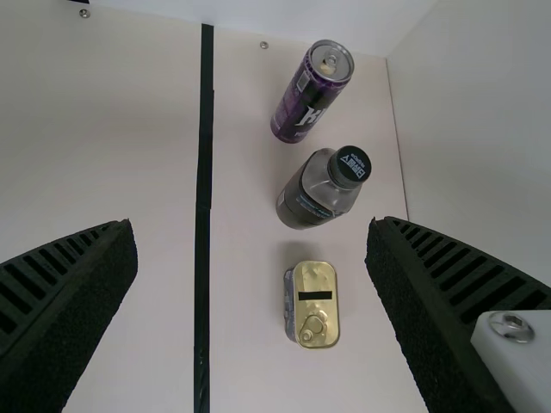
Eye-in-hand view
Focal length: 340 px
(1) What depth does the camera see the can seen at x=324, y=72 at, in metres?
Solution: About 0.364 metres
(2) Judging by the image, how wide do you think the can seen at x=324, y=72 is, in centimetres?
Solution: About 5.2 centimetres
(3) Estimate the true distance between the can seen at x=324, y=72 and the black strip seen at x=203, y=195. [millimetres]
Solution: About 211 millimetres
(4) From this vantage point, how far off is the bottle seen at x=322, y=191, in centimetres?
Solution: About 34.8 centimetres
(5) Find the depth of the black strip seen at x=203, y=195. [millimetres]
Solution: About 443 millimetres
